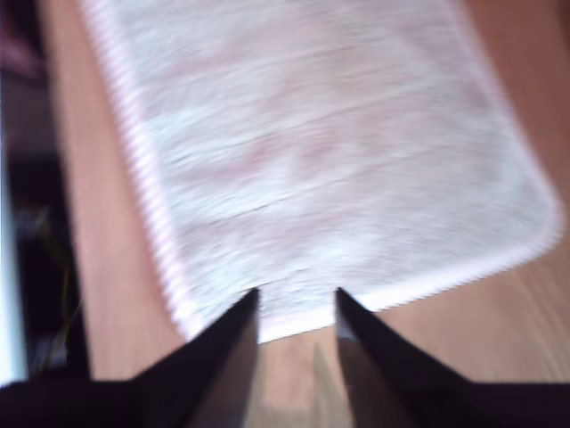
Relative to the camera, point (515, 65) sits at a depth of 32.4 centimetres.
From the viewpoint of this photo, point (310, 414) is 20.5 centimetres away.
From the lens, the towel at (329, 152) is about 25.0 centimetres away.
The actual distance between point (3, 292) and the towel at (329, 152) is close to 18.3 centimetres.
